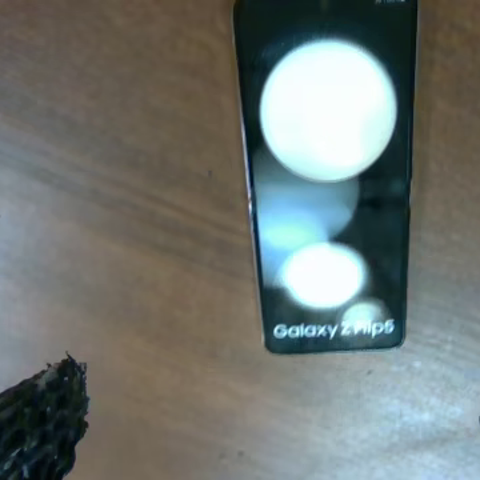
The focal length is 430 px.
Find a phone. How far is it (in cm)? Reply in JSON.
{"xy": [327, 51], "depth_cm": 17.1}
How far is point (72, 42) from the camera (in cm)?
17.9
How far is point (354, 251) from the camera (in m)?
0.200
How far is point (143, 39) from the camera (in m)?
0.178
